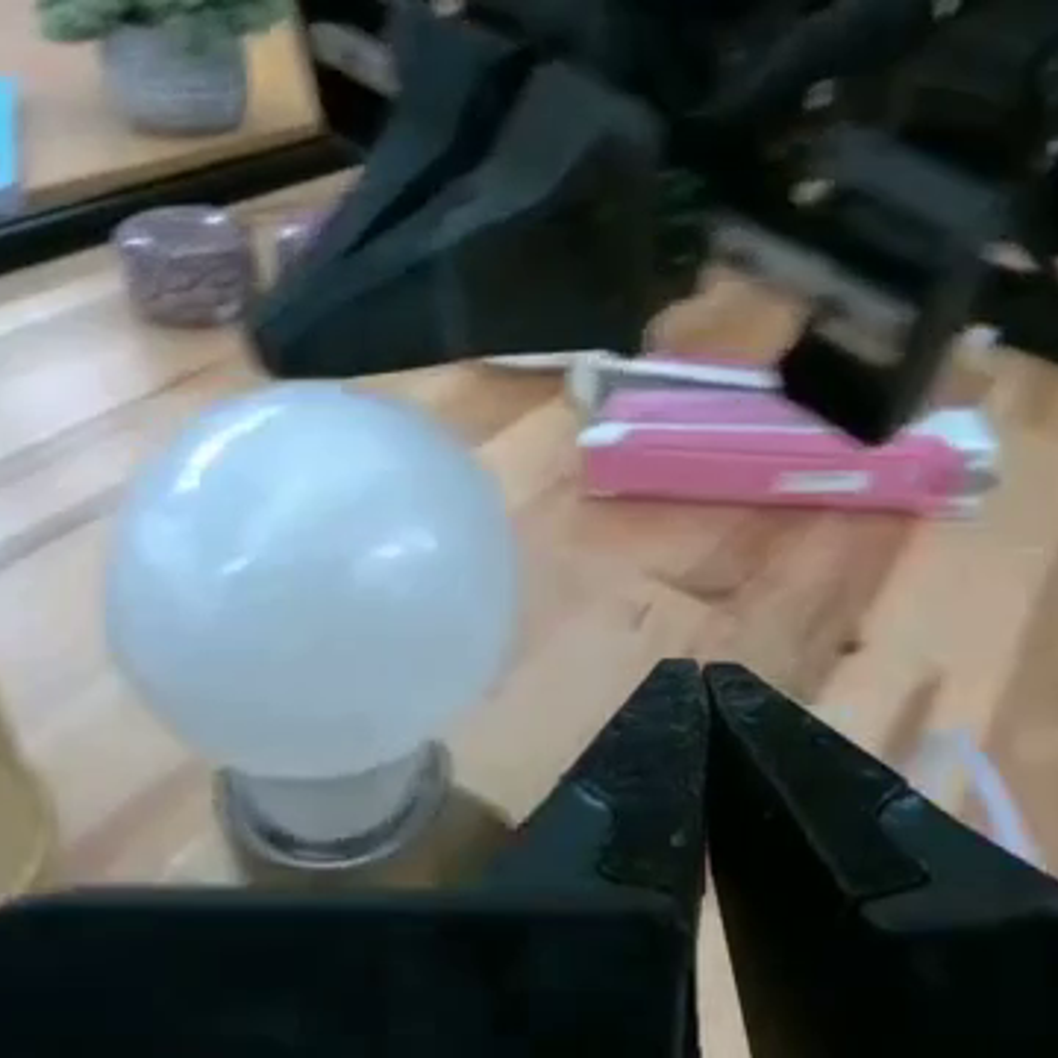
Does the lightbulb span less than 3 cm in width? Answer: no
Which way does the lightbulb need to move, left or right, to be horizontally centred in the photo? Answer: right
